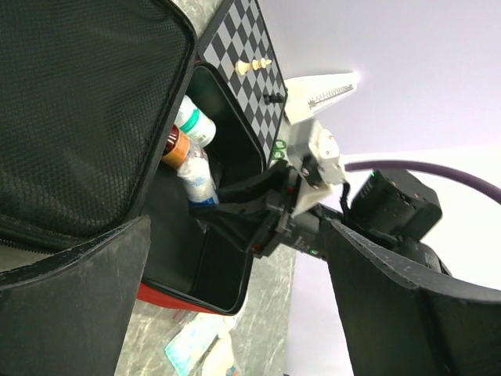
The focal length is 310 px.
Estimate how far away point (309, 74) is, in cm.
83.3
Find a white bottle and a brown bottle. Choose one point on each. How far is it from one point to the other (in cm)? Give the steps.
White bottle: pixel (192, 121), depth ~ 37.9 cm
Brown bottle: pixel (178, 141), depth ~ 35.0 cm
Offset across the image ~ 3.2 cm
Depth offset = 37.9 - 35.0 = 2.9 cm
Total distance = sqrt(offset across the image**2 + depth offset**2) = sqrt(3.2**2 + 2.9**2) = 4.3 cm
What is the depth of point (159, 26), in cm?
28.2
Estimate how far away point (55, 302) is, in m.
0.077
